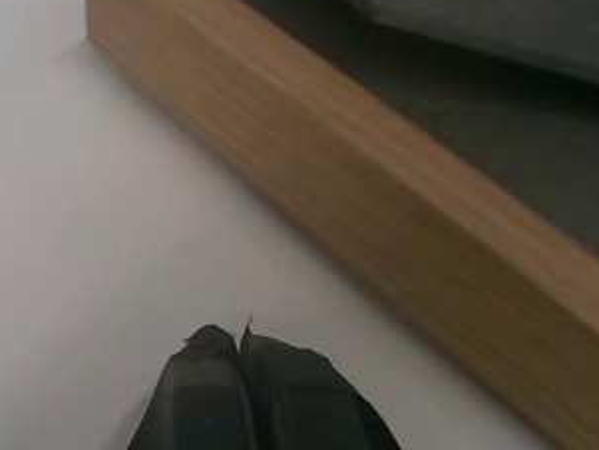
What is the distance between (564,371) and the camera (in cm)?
9.9

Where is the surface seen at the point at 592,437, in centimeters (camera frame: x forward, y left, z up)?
(10.1, -3.6, -2.6)

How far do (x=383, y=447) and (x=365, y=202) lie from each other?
4.2 centimetres

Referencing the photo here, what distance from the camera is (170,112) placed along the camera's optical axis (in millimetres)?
131

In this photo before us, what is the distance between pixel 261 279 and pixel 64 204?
0.108 ft

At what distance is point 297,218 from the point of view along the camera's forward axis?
12.0 cm

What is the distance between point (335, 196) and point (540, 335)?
0.032 meters

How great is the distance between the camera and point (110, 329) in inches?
4.21

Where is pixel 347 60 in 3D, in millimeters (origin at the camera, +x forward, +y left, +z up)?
(123, -7, 24)

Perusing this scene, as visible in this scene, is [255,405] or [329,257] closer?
[255,405]

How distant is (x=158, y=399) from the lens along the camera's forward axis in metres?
0.075

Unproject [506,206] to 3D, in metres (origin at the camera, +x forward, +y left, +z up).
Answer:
(0.104, -0.026, 0.002)

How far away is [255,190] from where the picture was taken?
0.413 feet

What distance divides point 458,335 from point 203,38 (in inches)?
2.16

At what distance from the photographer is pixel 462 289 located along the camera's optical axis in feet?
0.338

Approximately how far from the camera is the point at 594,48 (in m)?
0.120

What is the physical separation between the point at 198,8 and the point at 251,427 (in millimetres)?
71

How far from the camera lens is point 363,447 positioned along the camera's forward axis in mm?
70

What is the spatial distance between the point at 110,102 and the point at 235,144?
0.096 feet

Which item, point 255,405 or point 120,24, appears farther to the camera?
point 120,24
